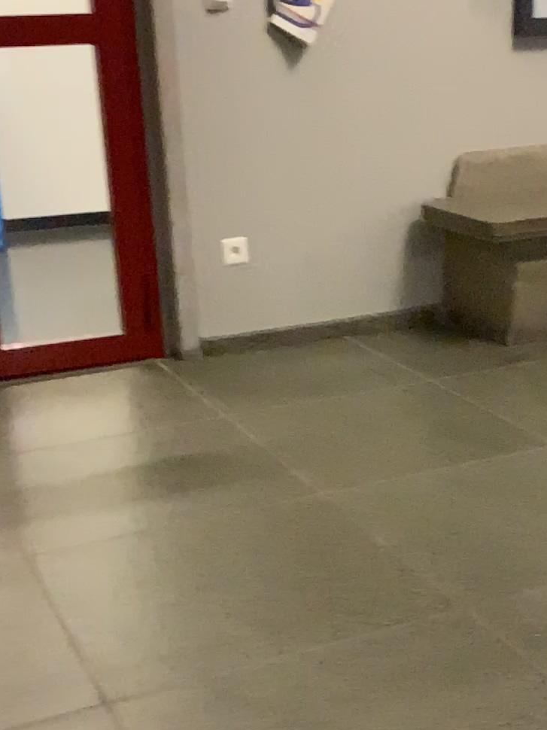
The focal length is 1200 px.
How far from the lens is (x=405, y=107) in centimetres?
423

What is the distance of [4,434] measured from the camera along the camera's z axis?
347 cm

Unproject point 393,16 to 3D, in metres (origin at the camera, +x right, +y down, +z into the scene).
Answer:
(0.41, -1.17, 4.13)

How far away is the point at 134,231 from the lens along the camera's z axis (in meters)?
3.94

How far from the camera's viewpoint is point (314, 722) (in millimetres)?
1963

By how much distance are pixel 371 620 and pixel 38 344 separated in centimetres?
206

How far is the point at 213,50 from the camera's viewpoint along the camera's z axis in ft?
12.9

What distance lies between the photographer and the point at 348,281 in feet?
14.2

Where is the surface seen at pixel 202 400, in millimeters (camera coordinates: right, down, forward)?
(-218, 111, 3702)

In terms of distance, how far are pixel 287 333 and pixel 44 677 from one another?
2270 millimetres

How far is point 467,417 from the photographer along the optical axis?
3.45 meters

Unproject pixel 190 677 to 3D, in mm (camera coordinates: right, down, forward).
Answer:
(-149, 559, 2124)

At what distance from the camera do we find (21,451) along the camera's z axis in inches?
131

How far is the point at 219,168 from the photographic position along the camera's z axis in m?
4.03
